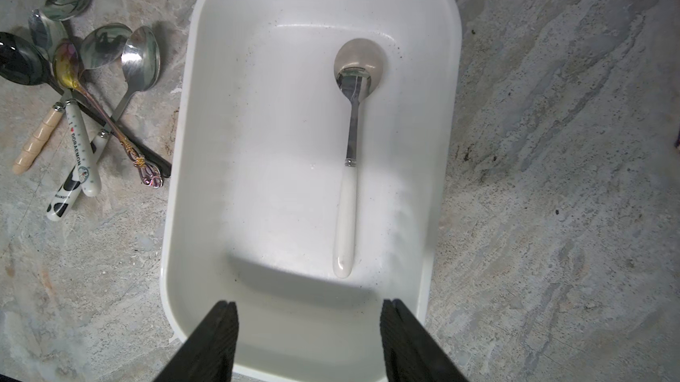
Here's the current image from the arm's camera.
Q: Moving forward 0.095 m along where it's aimed, does the hand stay short of the white-handled spoon @ (350, 157)?
A: No
B: Yes
A: B
Q: Is the white-handled spoon @ (350, 157) right of the gripper or left of it?
A: left
B: right
A: B
